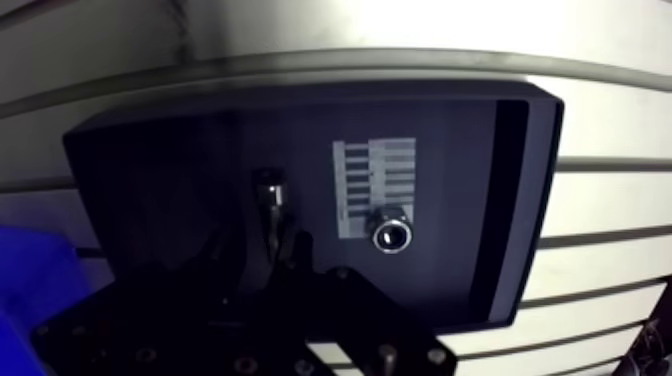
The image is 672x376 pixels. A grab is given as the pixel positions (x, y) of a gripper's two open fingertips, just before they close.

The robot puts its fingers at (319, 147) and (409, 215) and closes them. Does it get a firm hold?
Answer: No

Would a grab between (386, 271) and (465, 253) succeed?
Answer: No

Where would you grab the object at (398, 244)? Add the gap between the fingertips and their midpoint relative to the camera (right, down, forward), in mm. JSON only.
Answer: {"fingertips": [[345, 233], [431, 215]], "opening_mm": 41, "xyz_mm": [26, 12, 178]}

